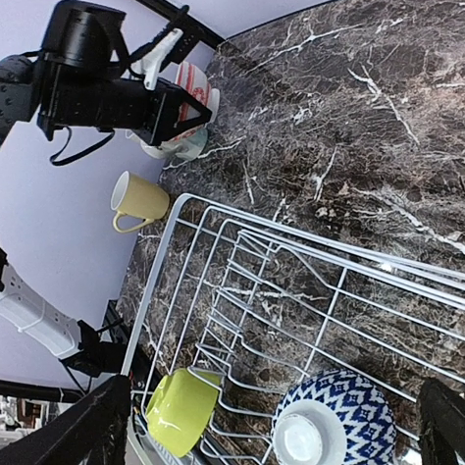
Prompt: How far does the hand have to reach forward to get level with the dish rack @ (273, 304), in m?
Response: 0.254

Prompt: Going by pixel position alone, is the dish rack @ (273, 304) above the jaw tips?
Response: yes

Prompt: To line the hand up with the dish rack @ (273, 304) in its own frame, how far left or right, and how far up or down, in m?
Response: 0.002 left and 0.160 down

